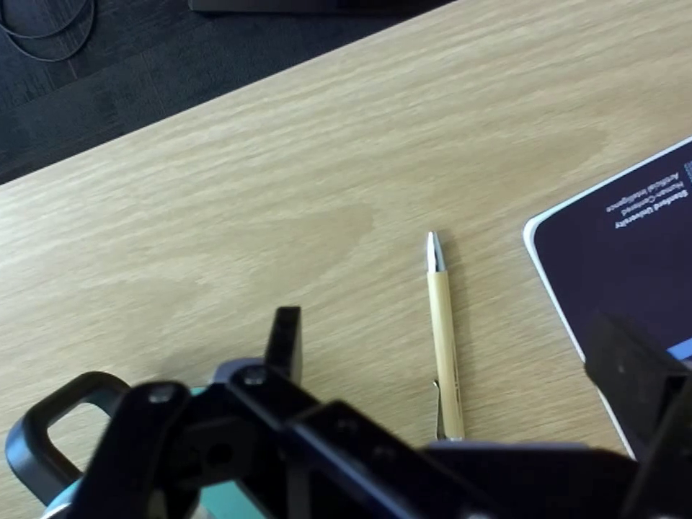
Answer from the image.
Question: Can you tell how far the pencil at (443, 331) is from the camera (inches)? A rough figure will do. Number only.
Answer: 11

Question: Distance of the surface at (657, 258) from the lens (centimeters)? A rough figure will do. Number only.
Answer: 27

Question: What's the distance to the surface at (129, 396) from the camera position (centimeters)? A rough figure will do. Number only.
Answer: 11

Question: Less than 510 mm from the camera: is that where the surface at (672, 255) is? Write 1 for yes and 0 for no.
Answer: 1

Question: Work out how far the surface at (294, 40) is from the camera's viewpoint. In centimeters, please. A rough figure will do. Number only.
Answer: 110

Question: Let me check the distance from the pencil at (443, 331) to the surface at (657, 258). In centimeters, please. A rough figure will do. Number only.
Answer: 12

